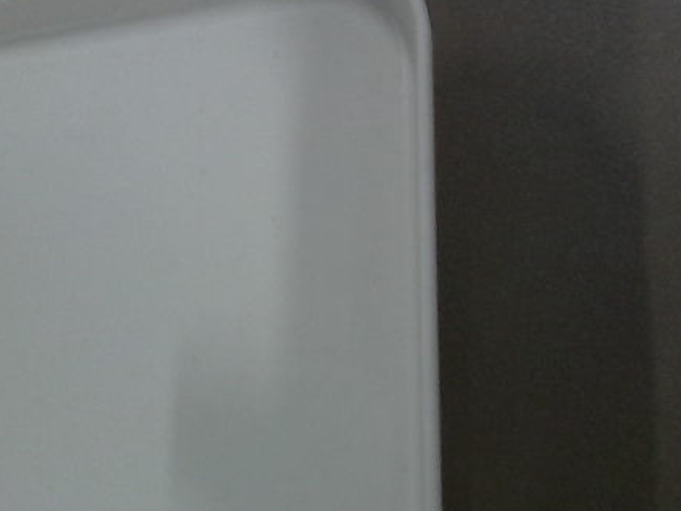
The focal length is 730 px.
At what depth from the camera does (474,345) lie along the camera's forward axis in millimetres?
186

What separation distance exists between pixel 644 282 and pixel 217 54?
138 millimetres

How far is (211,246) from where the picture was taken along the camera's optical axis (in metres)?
0.211

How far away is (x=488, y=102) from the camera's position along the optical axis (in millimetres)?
194

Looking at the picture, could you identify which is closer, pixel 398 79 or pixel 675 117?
pixel 675 117

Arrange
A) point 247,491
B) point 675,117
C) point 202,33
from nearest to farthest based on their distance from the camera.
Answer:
point 675,117
point 247,491
point 202,33

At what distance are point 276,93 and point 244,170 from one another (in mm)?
24

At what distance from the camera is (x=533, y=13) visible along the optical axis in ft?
0.634

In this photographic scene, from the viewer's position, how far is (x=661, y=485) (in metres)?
0.167

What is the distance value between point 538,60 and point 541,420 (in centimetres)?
9.4

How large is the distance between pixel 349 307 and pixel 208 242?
48 mm

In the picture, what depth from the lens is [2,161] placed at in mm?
244

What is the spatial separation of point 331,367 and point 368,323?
0.61 inches

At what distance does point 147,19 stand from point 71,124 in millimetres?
41

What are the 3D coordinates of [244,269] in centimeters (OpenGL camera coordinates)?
(-2.7, -0.4, -20.6)

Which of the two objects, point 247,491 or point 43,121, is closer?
point 247,491

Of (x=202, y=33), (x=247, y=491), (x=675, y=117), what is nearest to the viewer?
(x=675, y=117)

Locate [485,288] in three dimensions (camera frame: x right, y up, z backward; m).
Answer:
(0.037, -0.009, -0.187)

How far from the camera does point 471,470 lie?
18.3 cm

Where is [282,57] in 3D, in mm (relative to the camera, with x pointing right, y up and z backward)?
(-17, 58, -212)

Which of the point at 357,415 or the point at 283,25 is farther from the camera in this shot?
the point at 283,25

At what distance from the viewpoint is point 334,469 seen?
0.619ft

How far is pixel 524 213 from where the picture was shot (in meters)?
0.186
